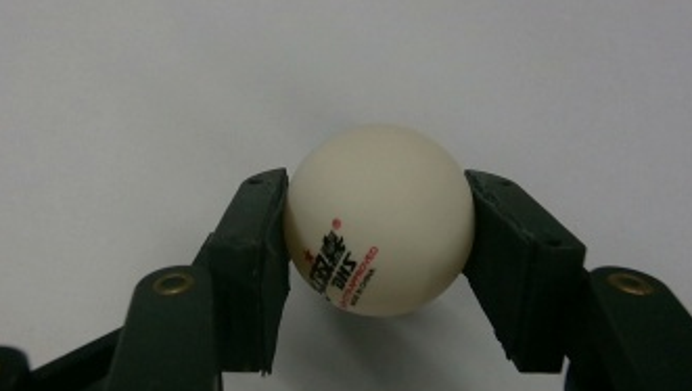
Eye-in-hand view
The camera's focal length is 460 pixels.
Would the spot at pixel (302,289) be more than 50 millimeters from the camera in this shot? Yes
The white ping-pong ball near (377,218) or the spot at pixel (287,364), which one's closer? The white ping-pong ball near (377,218)
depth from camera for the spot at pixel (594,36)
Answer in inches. Around 6.8 inches
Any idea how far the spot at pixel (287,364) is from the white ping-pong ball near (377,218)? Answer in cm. Around 6.7 centimeters
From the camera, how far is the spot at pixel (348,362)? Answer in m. Around 0.120 meters
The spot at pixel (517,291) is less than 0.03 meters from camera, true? No
